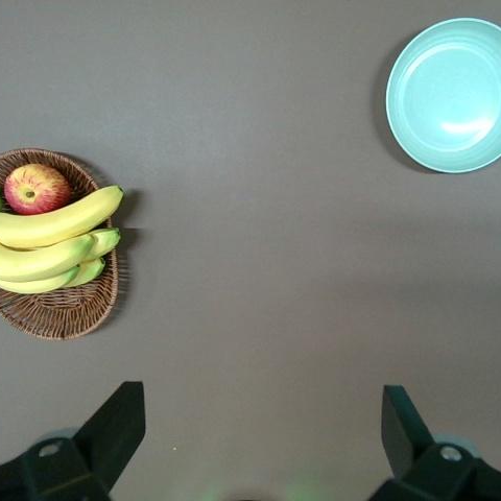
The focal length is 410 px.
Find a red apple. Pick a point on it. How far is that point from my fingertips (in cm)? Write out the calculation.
Where the fingertips would meet: pixel (263, 407), depth ≈ 16.4 cm
Red apple: pixel (37, 188), depth ≈ 51.9 cm
Ahead = object depth − fingertip depth = 51.9 − 16.4 = 35.5 cm
Right of the fingertips ≈ -31.6 cm
Down from the fingertips ≈ -14.8 cm
Straight-line distance = √(ahead² + right² + down²) = √(35.5² + (-31.6)² + (-14.8)²) = 49.8 cm
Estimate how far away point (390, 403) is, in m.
0.14
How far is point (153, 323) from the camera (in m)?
0.63
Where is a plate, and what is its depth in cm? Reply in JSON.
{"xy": [460, 84], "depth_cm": 55.6}
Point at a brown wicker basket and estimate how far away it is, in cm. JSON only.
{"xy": [62, 313], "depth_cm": 61.2}
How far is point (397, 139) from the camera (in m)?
0.55
